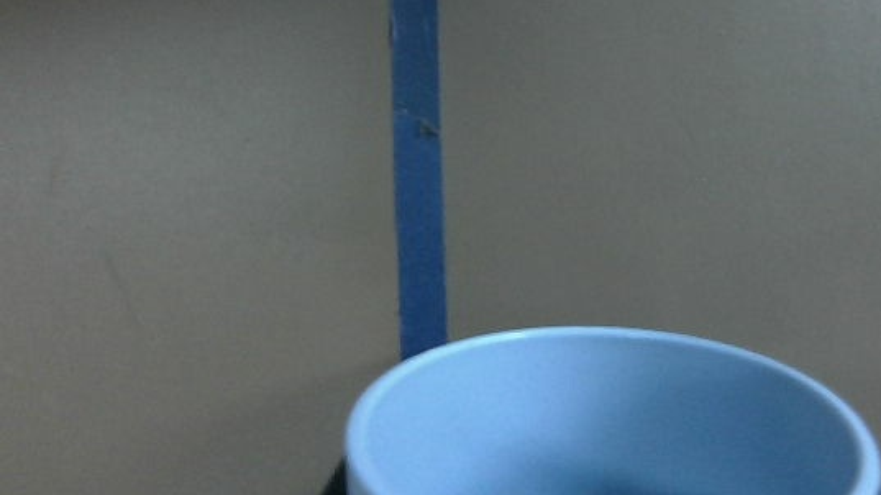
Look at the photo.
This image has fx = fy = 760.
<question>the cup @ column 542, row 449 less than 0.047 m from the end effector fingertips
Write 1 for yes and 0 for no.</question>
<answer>1</answer>
